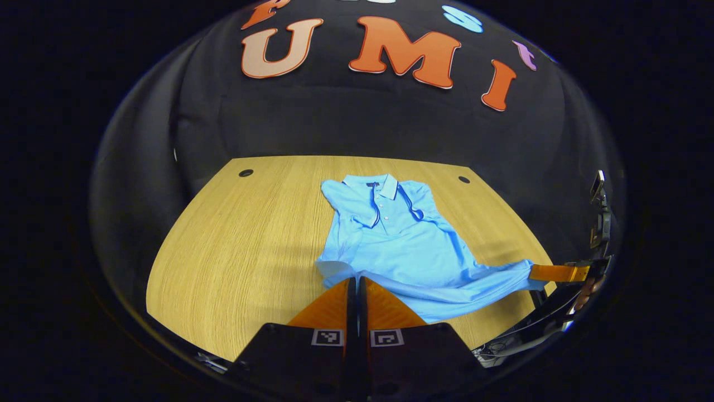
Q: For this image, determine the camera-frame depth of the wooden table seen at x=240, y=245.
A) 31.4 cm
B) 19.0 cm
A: A)
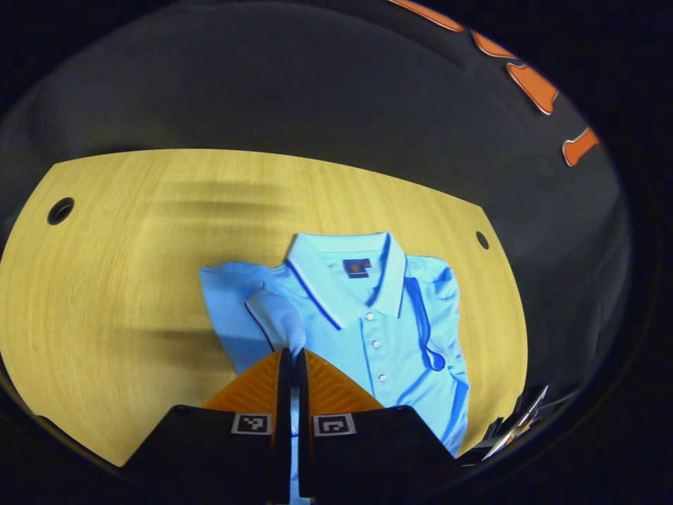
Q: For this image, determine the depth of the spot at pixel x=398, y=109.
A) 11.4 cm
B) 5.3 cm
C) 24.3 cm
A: C)
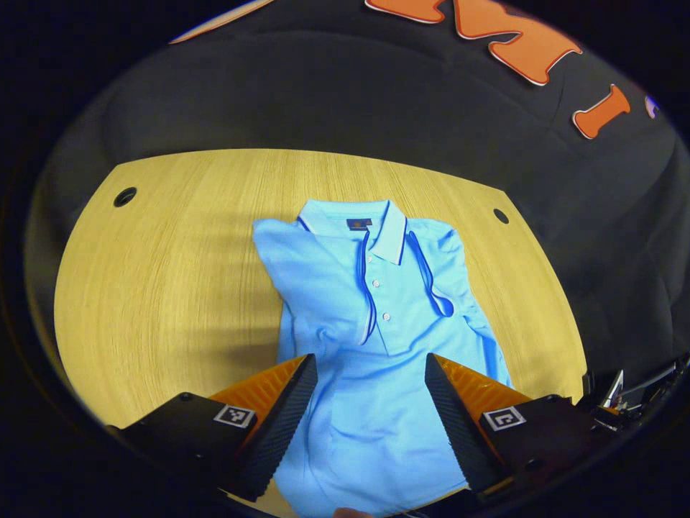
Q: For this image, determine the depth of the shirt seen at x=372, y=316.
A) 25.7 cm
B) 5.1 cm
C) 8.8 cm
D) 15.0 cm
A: A)
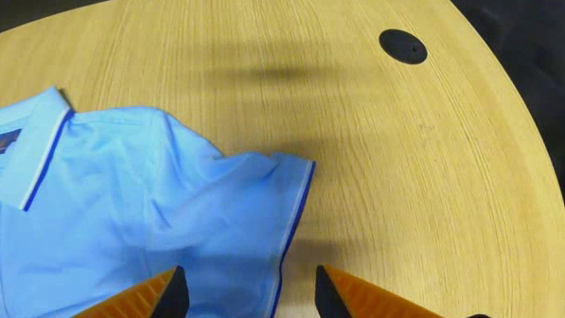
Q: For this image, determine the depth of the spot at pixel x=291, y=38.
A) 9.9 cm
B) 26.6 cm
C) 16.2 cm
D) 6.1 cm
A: B)
